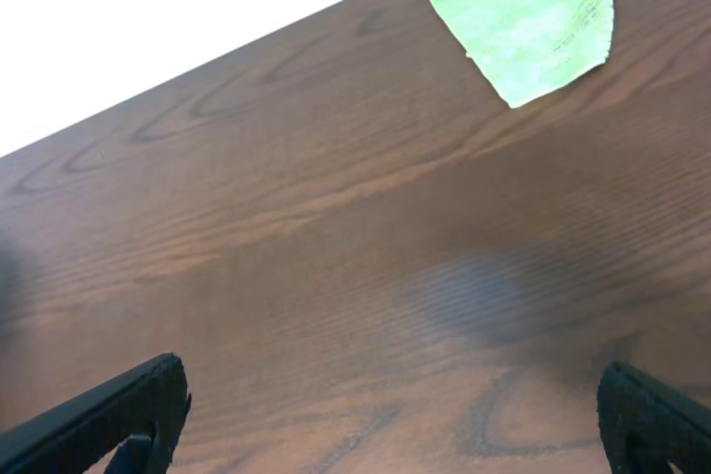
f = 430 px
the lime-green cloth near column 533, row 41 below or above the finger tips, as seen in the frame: above
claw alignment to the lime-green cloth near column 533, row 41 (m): right by 0.138, up by 0.071
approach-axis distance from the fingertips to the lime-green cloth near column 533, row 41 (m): 0.381
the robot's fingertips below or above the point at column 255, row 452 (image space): above
